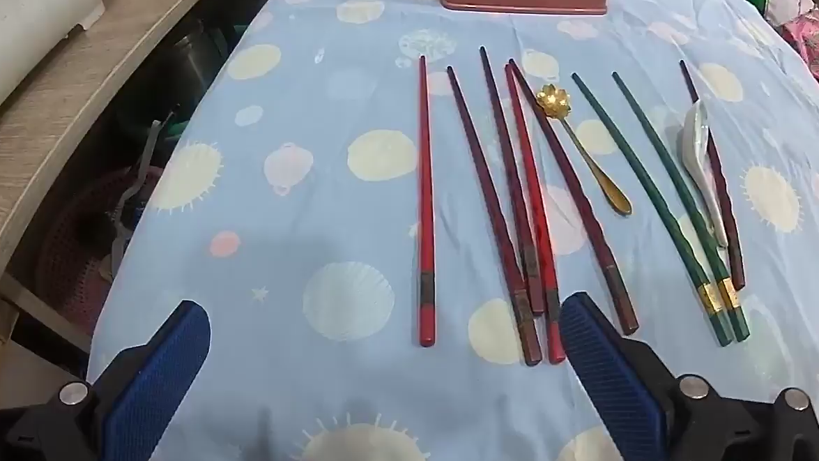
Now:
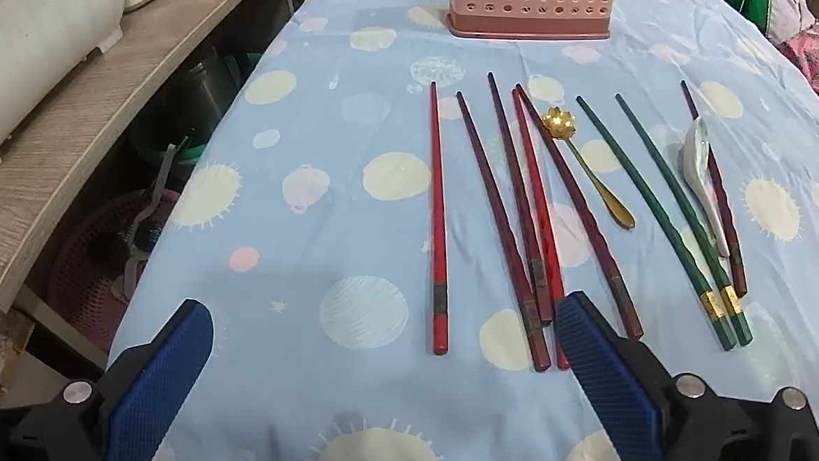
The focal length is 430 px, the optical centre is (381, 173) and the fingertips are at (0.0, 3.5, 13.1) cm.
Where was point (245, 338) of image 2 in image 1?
[228, 328]
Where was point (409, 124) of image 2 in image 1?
[397, 100]
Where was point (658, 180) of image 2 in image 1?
[656, 165]
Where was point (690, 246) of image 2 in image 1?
[688, 235]
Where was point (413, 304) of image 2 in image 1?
[399, 292]
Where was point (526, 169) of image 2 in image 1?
[519, 149]
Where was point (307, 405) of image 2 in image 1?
[294, 400]
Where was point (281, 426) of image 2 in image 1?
[273, 422]
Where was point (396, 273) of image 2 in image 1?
[381, 259]
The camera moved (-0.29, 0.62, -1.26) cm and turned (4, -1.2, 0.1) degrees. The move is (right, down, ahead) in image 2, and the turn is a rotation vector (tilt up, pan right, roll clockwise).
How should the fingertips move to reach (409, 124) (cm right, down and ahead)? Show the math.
Match in image 1: (397, 100)
Lens distortion: small
Corrected for the turn = (397, 100) rotated by (-4, 1.2, -0.1) degrees = (406, 130)
Disparity in y = 130 - 124 = 6 px, too small to triangulate
Estimated depth: about 33.9 cm
Right of the camera = (x - centre x) * depth / focal length = (409 - 381) * 33.9 / 430 = 2.2 cm
Down from the camera = (y - centre y) * depth / focal length = (124 - 173) * 33.9 / 430 = -3.9 cm
From the fingertips = (right, down, depth) - fingertips = (2.2, -3.9, 33.9) - (0.0, 3.5, 13.1) = (2.2, -7.4, 20.8) cm
Is that point where the fingertips would close? no
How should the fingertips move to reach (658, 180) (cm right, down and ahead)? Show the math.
Match in image 1: (656, 165)
Lens distortion: too large to triangulate
Estimated depth: about 26.8 cm
Right of the camera: about 20.3 cm
Down from the camera: about 0.5 cm
From the fingertips = (right, down, depth) - fingertips = (20.3, 0.5, 26.8) - (0.0, 3.5, 13.1) = (20.3, -3.0, 13.7) cm
Is that point where the fingertips would close? no
